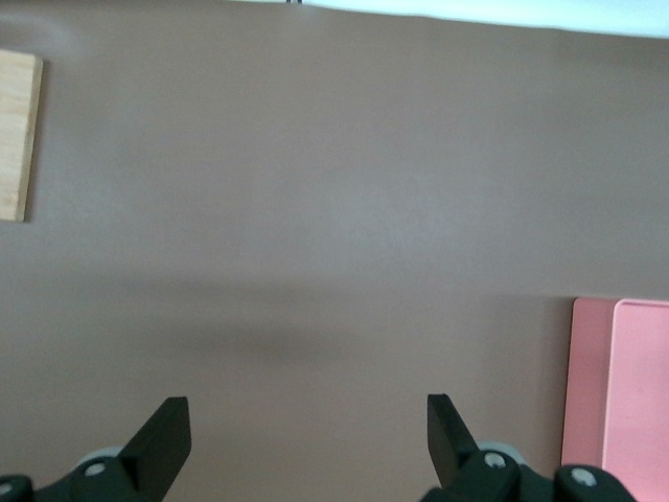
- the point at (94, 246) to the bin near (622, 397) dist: 81 centimetres.
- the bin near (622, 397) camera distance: 59 centimetres.
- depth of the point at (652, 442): 59 centimetres.
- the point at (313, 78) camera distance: 59 centimetres.
